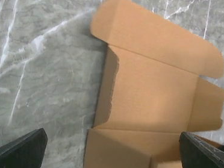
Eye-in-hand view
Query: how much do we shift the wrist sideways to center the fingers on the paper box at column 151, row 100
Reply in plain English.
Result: The side-to-side move that centers the gripper on the paper box at column 151, row 100 is 4 cm right.
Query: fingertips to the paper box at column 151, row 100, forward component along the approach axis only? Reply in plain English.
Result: For the fingertips to be even with the paper box at column 151, row 100, the arm must advance 11 cm.
